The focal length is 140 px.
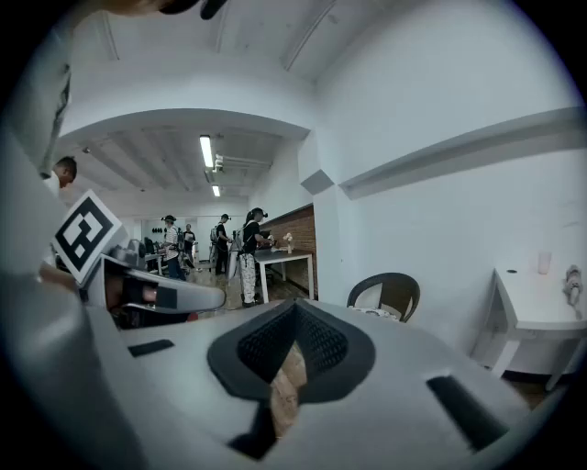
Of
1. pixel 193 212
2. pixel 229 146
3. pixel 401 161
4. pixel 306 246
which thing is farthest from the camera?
pixel 193 212

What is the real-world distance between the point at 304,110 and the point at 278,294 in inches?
106.07

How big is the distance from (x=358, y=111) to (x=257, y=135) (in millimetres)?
2187

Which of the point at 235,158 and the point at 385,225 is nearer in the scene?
the point at 385,225

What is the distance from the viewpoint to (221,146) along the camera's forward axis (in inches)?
109.52

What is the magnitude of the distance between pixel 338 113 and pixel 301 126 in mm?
410

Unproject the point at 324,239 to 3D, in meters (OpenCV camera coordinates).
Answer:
(0.317, 0.075, 1.468)

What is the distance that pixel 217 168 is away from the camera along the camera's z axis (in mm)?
3129

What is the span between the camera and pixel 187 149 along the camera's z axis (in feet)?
9.04

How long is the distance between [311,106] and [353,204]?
50.76 inches

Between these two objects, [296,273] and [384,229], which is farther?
[296,273]

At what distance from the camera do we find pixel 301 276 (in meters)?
2.37

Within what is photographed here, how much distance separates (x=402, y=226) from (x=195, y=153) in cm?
465.8

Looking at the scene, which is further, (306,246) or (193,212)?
(193,212)

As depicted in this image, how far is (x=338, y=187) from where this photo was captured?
127.7cm

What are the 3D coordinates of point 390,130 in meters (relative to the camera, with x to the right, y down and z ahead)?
(0.668, -0.710, 0.727)

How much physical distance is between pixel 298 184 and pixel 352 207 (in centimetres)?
102.8

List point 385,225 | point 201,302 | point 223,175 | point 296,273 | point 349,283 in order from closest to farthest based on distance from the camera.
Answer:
point 201,302 → point 385,225 → point 349,283 → point 296,273 → point 223,175

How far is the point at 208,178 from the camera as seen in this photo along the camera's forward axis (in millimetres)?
3493

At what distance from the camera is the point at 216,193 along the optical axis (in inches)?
194.48

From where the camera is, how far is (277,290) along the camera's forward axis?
244.2cm

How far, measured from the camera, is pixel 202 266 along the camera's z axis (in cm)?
454.9

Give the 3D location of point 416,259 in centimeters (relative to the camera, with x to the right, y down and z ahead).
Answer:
(86.3, 19.2, 78.4)
